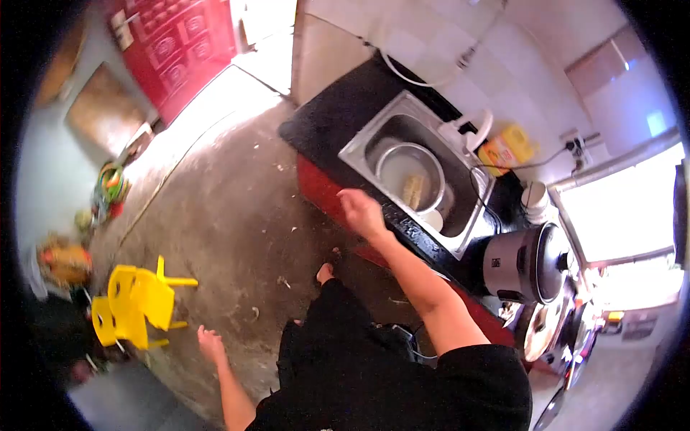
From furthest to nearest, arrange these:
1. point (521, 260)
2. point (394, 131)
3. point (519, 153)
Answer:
point (394, 131), point (519, 153), point (521, 260)

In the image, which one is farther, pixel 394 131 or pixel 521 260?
pixel 394 131

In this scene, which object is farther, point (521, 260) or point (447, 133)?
point (447, 133)

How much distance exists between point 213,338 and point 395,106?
0.937 m

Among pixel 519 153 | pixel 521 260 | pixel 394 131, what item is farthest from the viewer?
pixel 394 131

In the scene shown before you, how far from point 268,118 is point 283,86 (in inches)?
9.94

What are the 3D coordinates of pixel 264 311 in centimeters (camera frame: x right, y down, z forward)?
(-51.3, 56.4, 111.1)

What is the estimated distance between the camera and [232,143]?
1.229m

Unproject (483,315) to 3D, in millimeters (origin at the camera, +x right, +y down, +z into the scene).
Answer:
(487, 378, 653)

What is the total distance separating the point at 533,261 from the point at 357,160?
1.977 feet

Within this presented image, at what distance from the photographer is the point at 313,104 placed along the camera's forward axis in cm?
65.5

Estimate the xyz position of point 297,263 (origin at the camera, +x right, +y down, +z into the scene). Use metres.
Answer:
(-0.315, 0.280, 1.201)

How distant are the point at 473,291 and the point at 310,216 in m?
0.950

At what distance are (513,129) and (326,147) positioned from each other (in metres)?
0.658

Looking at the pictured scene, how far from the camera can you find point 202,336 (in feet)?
1.416

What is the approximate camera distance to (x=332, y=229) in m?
1.268

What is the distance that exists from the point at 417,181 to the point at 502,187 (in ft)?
1.226

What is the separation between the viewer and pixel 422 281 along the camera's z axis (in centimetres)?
39.2

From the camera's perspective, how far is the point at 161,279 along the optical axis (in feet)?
2.613

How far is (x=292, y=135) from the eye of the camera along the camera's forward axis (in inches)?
24.65

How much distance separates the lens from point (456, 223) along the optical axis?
90.4 cm

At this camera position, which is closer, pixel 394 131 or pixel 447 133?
pixel 447 133

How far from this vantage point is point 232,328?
1.039 metres
